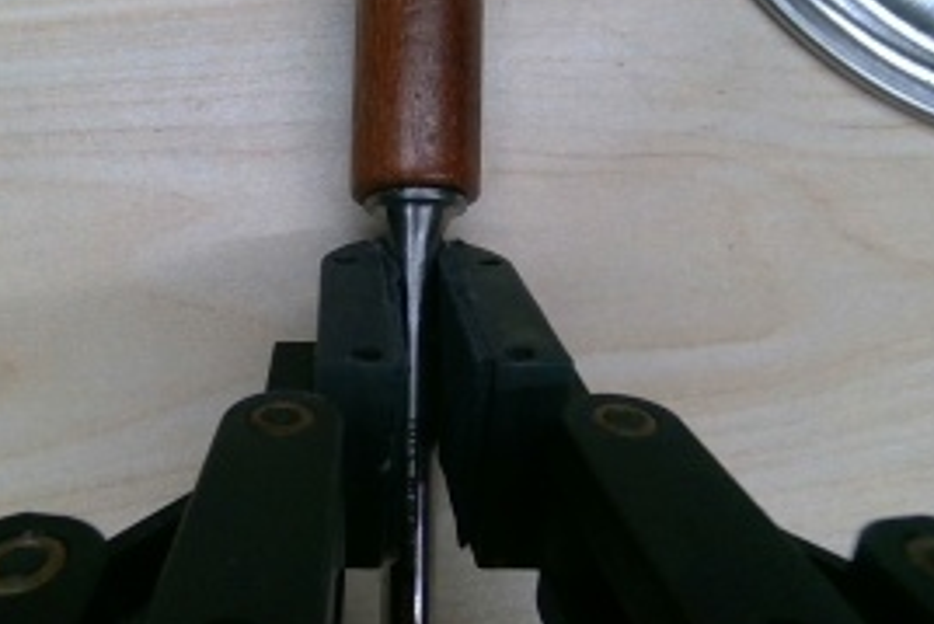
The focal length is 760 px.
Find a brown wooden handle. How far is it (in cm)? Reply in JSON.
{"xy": [416, 64], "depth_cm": 9.1}
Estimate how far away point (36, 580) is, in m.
0.056
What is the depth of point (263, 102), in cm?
11.6
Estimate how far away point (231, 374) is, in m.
0.112
